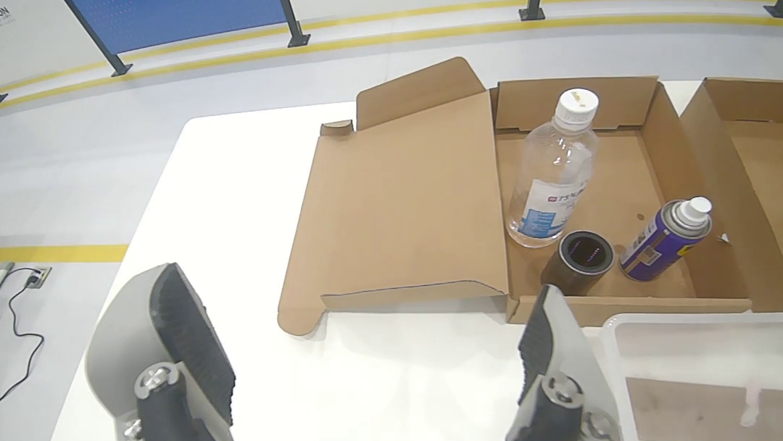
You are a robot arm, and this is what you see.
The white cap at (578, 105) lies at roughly 27 centimetres from the camera.
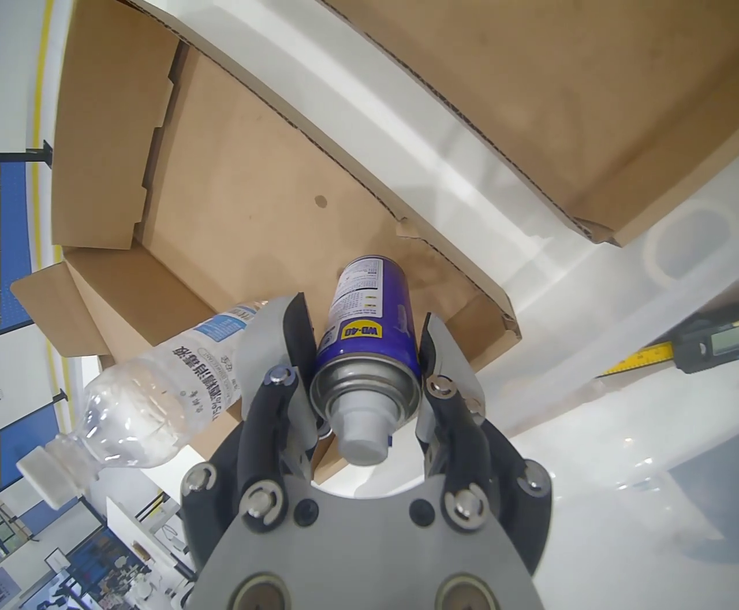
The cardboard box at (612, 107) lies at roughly 13 centimetres from the camera.
